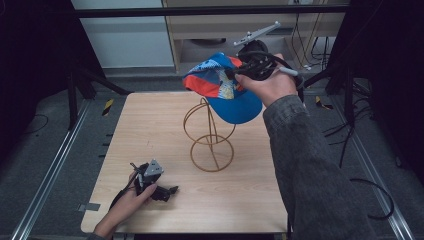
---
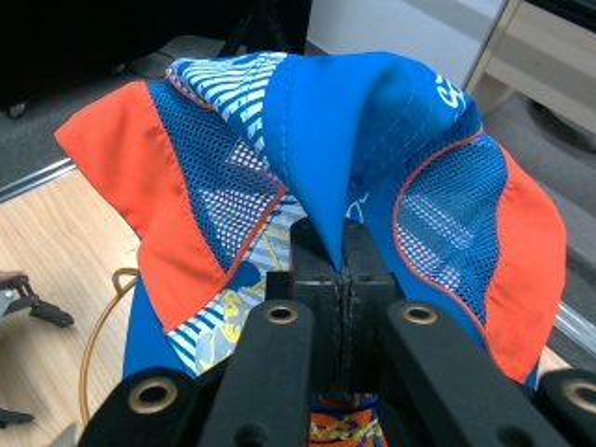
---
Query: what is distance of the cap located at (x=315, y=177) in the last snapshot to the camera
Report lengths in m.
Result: ~0.10 m
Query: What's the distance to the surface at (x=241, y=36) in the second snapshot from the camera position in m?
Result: ~1.52 m
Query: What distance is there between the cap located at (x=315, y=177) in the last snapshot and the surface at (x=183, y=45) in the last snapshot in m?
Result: ~1.85 m
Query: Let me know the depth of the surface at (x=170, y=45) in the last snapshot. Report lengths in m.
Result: ~1.71 m
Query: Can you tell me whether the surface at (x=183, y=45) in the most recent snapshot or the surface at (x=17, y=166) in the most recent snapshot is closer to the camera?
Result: The surface at (x=17, y=166) in the most recent snapshot
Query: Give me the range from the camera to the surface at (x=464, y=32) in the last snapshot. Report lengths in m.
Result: ~1.28 m
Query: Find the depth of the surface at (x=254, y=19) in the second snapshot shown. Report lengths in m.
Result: ~1.52 m
